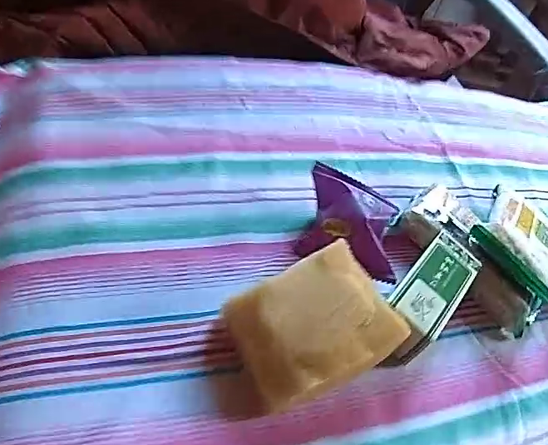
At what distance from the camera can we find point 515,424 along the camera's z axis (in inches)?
9.63

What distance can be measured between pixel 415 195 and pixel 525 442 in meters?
0.17

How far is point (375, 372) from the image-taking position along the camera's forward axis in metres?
0.24

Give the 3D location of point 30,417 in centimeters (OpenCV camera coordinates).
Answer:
(-10.4, 7.9, 18.7)

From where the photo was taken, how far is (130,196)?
0.28 meters

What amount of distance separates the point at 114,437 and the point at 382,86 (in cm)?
34.1

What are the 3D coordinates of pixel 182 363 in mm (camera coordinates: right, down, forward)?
(-41, 63, 221)

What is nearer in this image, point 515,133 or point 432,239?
point 432,239

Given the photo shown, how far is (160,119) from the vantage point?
324mm

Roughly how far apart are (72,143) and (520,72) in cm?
64.6

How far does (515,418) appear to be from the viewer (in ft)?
0.81

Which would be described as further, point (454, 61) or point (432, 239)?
point (454, 61)

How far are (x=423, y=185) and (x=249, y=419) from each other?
21.0 centimetres

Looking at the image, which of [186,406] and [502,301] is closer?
[186,406]

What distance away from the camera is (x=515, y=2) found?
34.62 inches

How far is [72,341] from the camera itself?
215mm

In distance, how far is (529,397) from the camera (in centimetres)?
25.8
